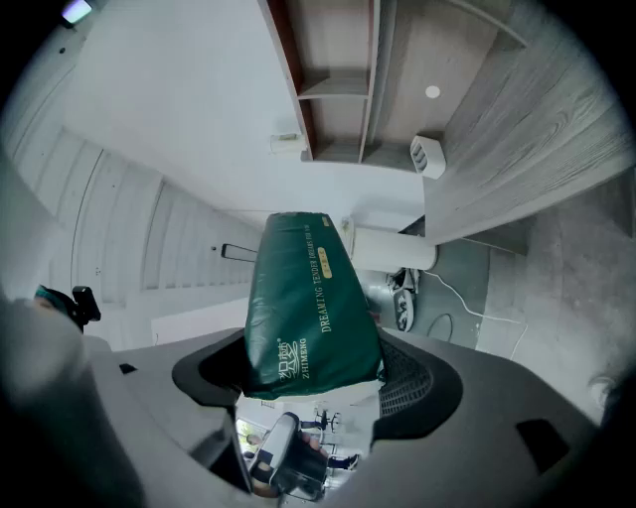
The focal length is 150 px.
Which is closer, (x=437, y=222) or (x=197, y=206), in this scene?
(x=437, y=222)

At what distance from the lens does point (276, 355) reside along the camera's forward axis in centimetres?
7.9

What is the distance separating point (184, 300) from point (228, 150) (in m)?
1.931

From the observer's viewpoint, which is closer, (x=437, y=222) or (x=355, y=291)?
(x=355, y=291)

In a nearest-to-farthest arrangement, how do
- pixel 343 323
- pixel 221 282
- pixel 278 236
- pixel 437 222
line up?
1. pixel 343 323
2. pixel 278 236
3. pixel 437 222
4. pixel 221 282

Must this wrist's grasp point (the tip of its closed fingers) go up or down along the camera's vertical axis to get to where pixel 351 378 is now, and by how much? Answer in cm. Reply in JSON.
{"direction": "down", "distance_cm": 2.0}

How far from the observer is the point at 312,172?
918 mm

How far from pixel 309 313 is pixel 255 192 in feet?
4.907

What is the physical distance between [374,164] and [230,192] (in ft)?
4.649

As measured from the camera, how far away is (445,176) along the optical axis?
437 millimetres

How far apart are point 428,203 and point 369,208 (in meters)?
0.818

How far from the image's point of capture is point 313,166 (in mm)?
852

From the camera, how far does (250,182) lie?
3.671 feet

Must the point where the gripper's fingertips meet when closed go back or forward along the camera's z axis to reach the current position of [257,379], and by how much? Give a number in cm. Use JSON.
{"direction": "back", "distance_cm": 3.8}

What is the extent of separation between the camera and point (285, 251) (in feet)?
0.401

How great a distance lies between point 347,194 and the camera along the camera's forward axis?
1159 millimetres

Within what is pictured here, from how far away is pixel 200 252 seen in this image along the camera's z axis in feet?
5.867

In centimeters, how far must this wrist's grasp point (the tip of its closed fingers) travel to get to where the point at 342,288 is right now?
3.7

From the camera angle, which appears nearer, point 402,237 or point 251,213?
point 402,237

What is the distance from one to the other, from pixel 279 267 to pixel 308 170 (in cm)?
96.6

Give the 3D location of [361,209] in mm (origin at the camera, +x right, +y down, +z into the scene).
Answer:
(429, -441, 1419)

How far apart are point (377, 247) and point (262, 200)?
1.245 m

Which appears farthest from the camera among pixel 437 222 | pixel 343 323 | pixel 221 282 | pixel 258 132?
pixel 221 282

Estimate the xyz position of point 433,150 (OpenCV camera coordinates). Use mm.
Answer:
(456, -410, 430)

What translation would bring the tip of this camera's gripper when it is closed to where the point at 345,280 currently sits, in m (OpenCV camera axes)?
(0.028, -0.033, 0.005)

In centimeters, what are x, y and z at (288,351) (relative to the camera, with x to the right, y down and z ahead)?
(-1.8, 6.0, 8.1)

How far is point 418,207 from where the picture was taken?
110.7cm
